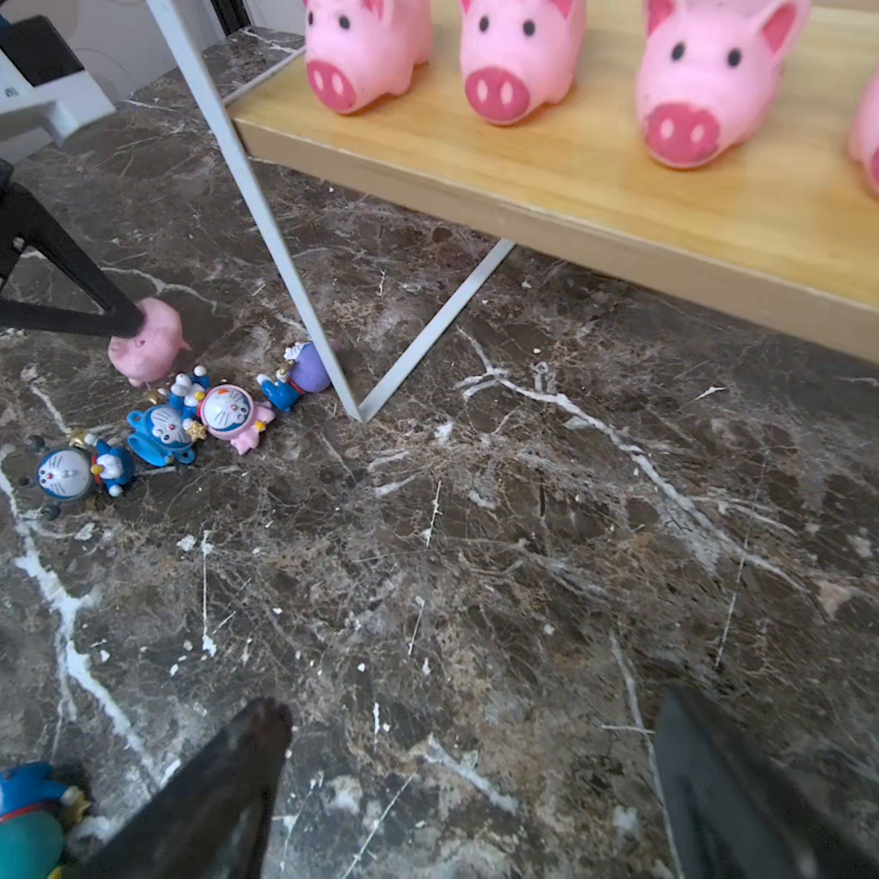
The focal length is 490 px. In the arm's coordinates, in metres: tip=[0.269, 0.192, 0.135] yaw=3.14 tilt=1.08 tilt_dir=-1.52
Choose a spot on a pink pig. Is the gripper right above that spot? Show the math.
Pink pig: pixel (718, 44)
Going straight down, the gripper lands at: (505, 762)
Offset right in the image ≈ 0.055 m
Offset up in the image ≈ 0.106 m
Image right, in the arm's axes = (cos(yaw), sin(yaw)) = (cos(3.14), sin(3.14)) = (-1.000, 0.002)
Image up, in the arm's axes = (-sin(yaw), cos(yaw)) = (-0.002, -1.000)
Move = offset right × image right + offset up × image up = 0.055 × (-1.000, 0.002) + 0.106 × (-0.002, -1.000) = (-0.055, -0.106) m
New position = tip + move = (0.269, 0.192) + (-0.055, -0.106) = (0.214, 0.086) m
Distance to move = √((-0.055)² + (-0.106)²) = 0.119 m
Lined up (within 0.02 m)? 0.119 ≥ 0.02, so no
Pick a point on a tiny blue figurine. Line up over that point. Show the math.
Tiny blue figurine: pixel (25, 807)
Going straight down, the gripper lands at: (505, 762)
Offset right in the image ≈ -0.187 m
Offset up in the image ≈ -0.015 m
Image right, in the arm's axes = (cos(yaw), sin(yaw)) = (cos(3.14), sin(3.14)) = (-1.000, 0.002)
Image up, in the arm's axes = (-sin(yaw), cos(yaw)) = (-0.002, -1.000)
Move = offset right × image right + offset up × image up = -0.187 × (-1.000, 0.002) + (-0.015) × (-0.002, -1.000) = (0.187, 0.015) m
New position = tip + move = (0.269, 0.192) + (0.187, 0.015) = (0.456, 0.207) m
Distance to move = √(0.187² + 0.015²) = 0.188 m
Already lined up (within 0.02 m)? 0.188 ≥ 0.02, so no
